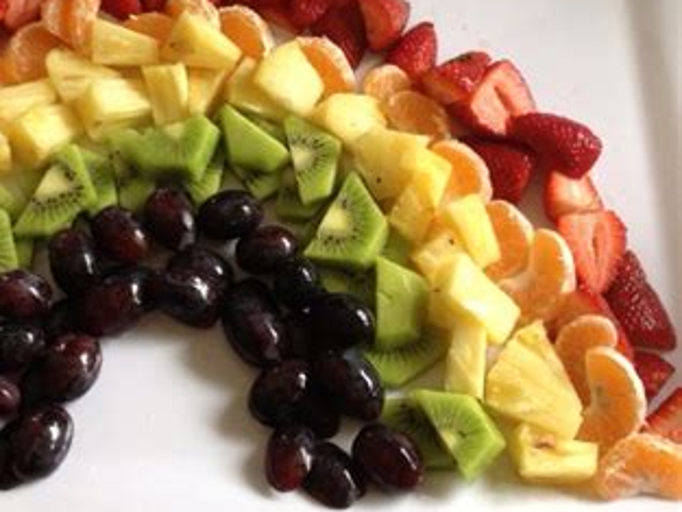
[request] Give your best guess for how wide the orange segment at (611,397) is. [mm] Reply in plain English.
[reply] The span of the orange segment at (611,397) from edge to edge is 19 millimetres.
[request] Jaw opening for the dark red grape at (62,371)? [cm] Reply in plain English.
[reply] To fit around the dark red grape at (62,371), the fingers should spread 1.9 centimetres.
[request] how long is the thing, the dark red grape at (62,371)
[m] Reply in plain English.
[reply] The longest side of the dark red grape at (62,371) is approximately 0.032 metres.
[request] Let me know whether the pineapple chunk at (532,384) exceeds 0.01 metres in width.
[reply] yes
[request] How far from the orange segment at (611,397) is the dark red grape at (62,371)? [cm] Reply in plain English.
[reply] The real-world distance between the dark red grape at (62,371) and the orange segment at (611,397) is approximately 18.1 centimetres.
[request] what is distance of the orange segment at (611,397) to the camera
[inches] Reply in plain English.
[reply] In this image, the depth of the orange segment at (611,397) is roughly 26.8 inches.
